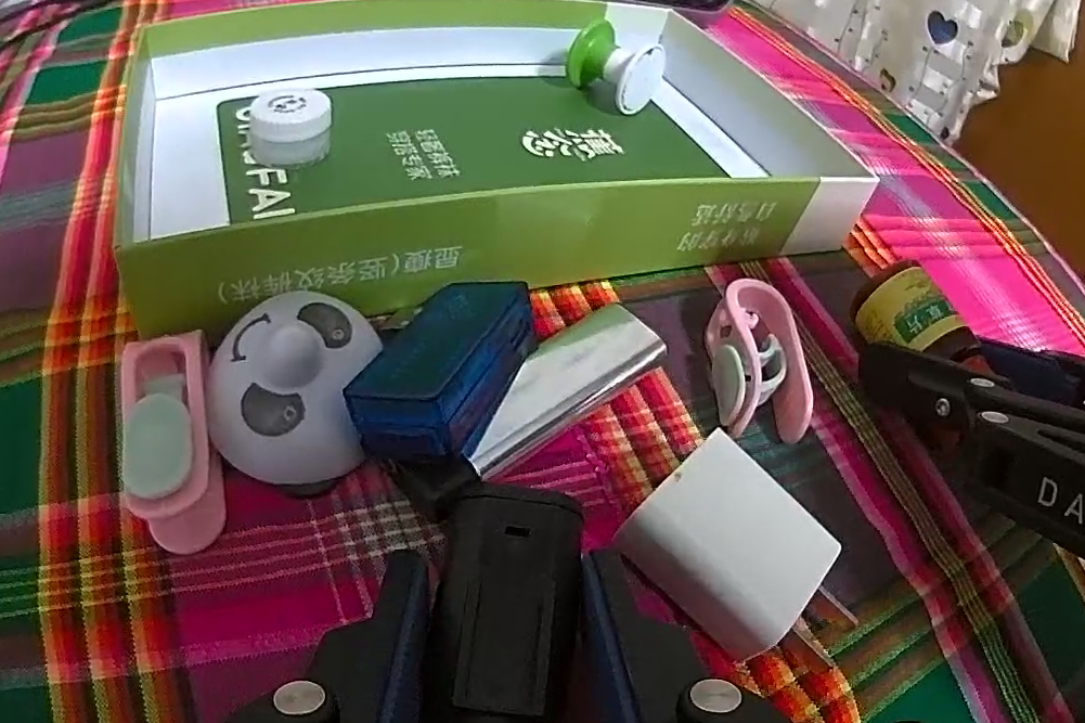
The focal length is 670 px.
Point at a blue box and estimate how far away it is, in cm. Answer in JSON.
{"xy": [446, 372], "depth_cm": 13.0}
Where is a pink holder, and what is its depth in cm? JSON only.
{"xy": [164, 437], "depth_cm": 11.4}
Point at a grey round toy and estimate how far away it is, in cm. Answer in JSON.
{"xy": [288, 410], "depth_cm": 13.0}
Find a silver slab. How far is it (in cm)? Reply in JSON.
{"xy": [576, 383], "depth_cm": 15.6}
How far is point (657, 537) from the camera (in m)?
0.124
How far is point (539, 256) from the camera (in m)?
0.173
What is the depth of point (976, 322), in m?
0.223
